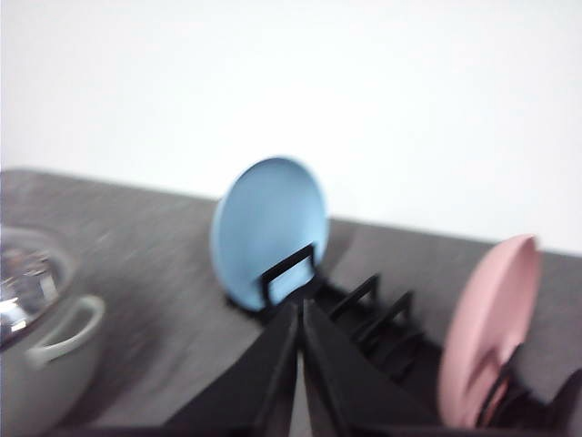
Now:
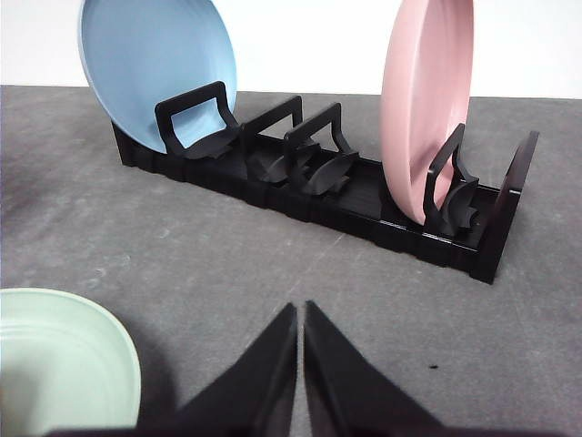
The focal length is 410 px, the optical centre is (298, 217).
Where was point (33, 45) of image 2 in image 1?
[164, 161]
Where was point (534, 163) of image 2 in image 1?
out of view
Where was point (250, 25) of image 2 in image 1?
[342, 169]
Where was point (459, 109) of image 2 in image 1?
[521, 322]
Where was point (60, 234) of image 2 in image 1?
[177, 384]
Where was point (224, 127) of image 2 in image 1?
[311, 277]
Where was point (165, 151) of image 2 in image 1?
[259, 310]
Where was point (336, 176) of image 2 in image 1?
[402, 359]
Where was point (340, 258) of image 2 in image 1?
out of view
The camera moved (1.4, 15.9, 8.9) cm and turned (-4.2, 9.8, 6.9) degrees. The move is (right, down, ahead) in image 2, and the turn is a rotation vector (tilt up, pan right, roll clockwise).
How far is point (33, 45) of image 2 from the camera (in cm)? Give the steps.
Same point in image 1: (164, 161)
Lens distortion: small
Corrected for the turn = (164, 161) rotated by (4.2, -9.8, -6.9) degrees = (70, 147)
Parallax in y = 147 - 45 = 102 px
Pixels from centre = 147 - 217 = -70 px
Depth = (focal length * move down - pixels from centre * move ahead) / parallax = (410 * 15.9 - (-70) * 8.9) / 102 = (6519 - (-623)) / 102 = 7142 / 102 = 70.0 cm
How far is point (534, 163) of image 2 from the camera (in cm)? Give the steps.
Same point in image 1: out of view, so can't triangulate
Depth: about 47.4 cm
